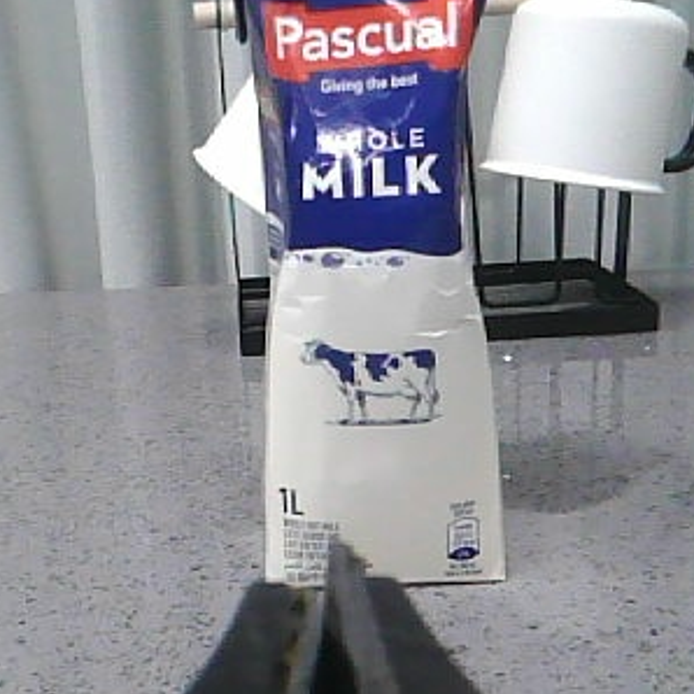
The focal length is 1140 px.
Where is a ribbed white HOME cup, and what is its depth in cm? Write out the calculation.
Location: (592, 64)
Opposite edges: (504, 73), (677, 109)
Apparent size = sqrt((677 - 504)**2 + (109 - 73)**2) = 177 px
Actual size ~ 8.6 cm
Depth = focal length * actual size / apparent size = 1140 * 8.6 / 177 = 55.4 cm
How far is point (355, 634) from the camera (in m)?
0.10
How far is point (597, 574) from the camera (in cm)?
35.8
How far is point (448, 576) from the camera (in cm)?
35.3
